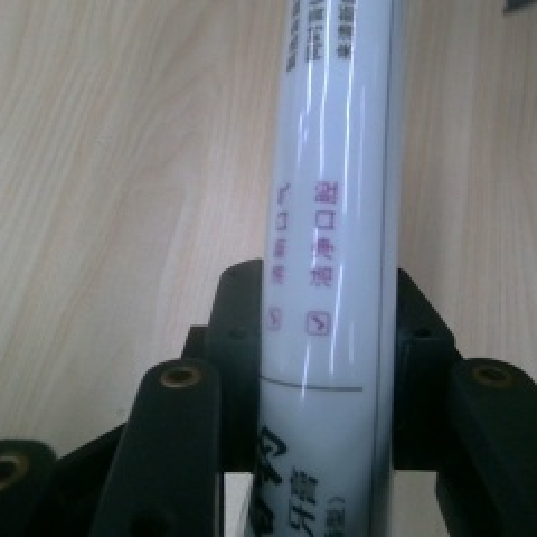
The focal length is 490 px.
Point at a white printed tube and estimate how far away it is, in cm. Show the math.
Location: (327, 305)
Edges: (265, 263), (394, 271)
Span in pixels = sqrt((394 - 265)^2 + (271 - 263)^2) = 129 px
Actual span ≈ 2.1 cm
Distance from the camera = focal length * actual span / span in pixels = 490 * 2.1 / 129 = 8.0 cm
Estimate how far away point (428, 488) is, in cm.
17.8
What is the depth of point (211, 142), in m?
0.232
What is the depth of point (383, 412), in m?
0.075
